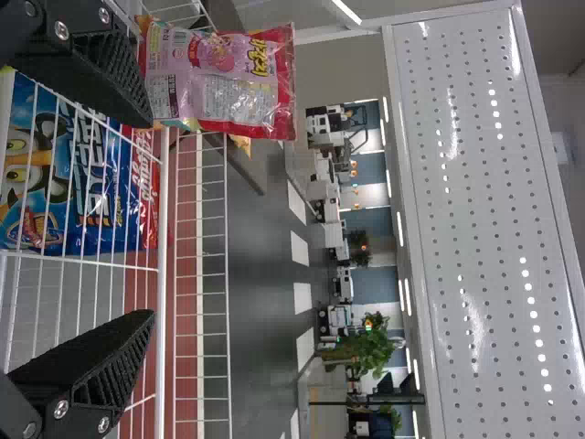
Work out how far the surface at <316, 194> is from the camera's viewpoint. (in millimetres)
7103
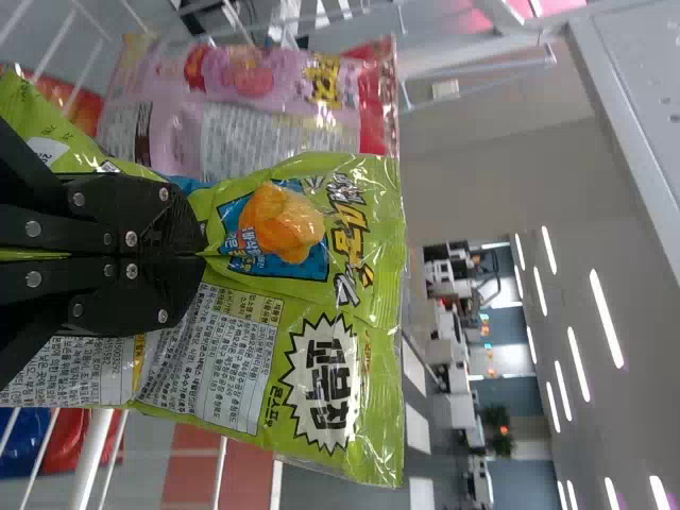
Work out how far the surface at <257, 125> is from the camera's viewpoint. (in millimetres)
269
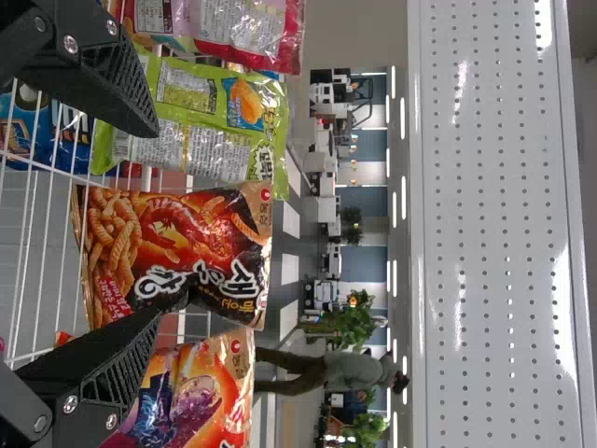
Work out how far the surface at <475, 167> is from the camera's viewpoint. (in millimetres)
428
